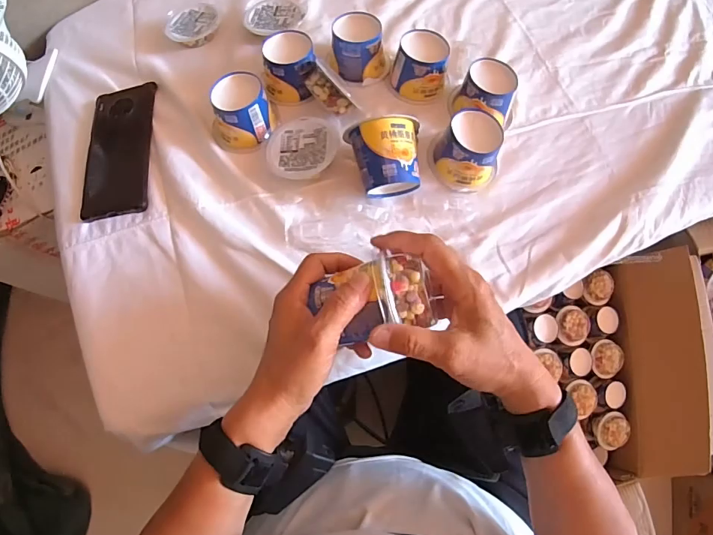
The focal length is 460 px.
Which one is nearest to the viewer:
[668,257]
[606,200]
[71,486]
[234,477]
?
[234,477]

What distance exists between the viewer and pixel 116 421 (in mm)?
364

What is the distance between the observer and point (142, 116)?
0.44 m

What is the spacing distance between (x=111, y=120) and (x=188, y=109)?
0.09m

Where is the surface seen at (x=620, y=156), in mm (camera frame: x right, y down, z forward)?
(298, -136, 454)

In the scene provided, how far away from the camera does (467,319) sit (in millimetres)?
294

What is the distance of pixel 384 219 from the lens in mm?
419

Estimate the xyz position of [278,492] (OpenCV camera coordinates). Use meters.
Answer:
(-0.058, 0.167, 0.312)

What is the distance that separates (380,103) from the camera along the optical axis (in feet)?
1.48

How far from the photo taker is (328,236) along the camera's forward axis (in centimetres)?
40.8

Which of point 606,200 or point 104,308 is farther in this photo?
point 606,200

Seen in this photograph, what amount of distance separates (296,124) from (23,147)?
42.4 cm

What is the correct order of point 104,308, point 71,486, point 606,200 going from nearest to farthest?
point 104,308, point 606,200, point 71,486

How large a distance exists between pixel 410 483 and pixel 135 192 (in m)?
0.38

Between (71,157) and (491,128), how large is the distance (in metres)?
0.43

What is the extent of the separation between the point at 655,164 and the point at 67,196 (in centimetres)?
66.4

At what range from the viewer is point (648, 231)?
16.81 inches

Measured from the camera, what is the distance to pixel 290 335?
11.61 inches

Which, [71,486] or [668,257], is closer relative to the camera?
[668,257]

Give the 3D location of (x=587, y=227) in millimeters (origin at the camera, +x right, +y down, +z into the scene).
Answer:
(231, -47, 422)

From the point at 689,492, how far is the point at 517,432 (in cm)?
86.7

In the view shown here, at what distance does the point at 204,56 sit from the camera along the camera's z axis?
1.546ft
